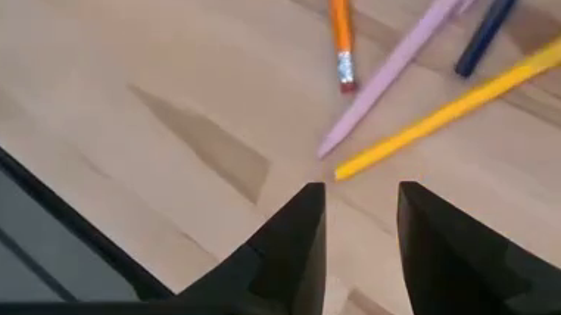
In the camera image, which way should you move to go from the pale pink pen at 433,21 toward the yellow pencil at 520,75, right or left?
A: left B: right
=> B: right
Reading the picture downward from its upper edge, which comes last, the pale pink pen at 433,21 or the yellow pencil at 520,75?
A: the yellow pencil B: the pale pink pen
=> A: the yellow pencil
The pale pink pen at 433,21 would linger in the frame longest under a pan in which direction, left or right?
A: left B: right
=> B: right
